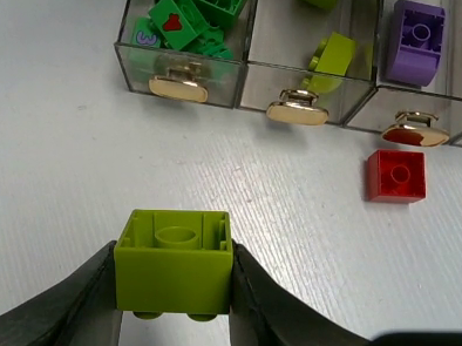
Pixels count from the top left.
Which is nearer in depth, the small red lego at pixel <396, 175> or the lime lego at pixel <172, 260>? the lime lego
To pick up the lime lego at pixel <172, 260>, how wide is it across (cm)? approx. 3.2 cm
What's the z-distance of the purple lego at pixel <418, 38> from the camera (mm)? approx. 334 mm
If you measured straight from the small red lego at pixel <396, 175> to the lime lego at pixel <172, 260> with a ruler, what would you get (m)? approx. 0.241 m
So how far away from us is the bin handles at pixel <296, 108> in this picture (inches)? approx. 11.5 in
